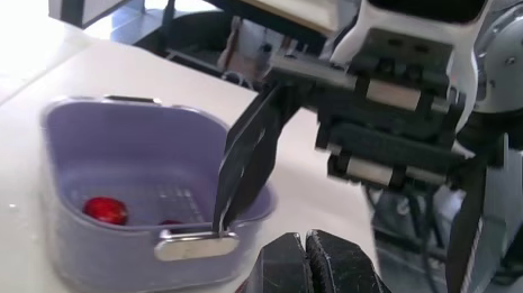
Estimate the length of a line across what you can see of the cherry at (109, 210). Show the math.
Real size ~ 2.9 cm
Opposite edges: (84, 204), (126, 214)
Size in pixels = sqrt((126 - 84)**2 + (214 - 204)**2) = 43 px
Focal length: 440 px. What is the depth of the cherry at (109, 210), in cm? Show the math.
Depth = focal length * real size / size in pixels = 440 * 2.9 / 43 = 29.7 cm
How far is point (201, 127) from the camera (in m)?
0.380
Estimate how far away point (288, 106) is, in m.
0.165
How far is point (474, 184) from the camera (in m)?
0.148
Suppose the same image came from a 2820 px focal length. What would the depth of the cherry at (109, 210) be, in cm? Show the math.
Depth = focal length * real size / size in pixels = 2820 * 2.9 / 43 = 190.2 cm
